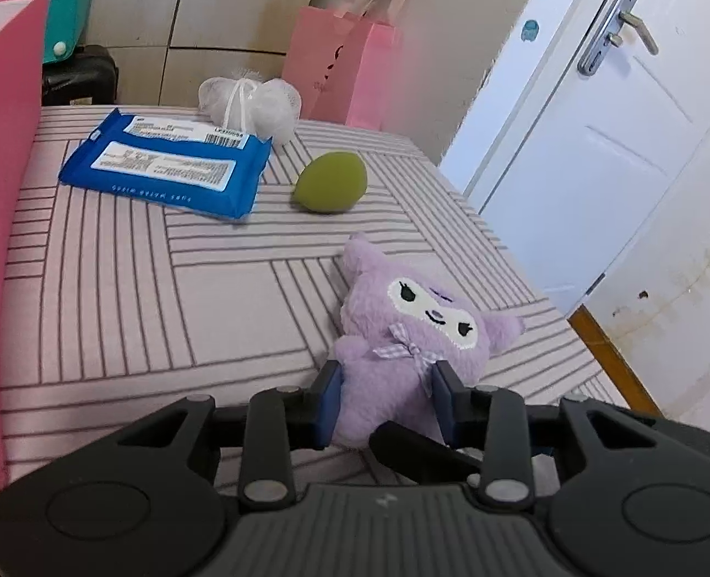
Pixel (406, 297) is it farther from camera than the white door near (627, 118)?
No

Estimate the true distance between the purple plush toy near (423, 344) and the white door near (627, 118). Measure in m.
0.850 m

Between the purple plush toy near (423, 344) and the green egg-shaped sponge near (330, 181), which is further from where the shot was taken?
The green egg-shaped sponge

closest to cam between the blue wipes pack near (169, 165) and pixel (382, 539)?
Pixel (382, 539)

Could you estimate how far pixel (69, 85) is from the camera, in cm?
55.4 cm

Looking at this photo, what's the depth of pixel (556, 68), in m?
0.534 m

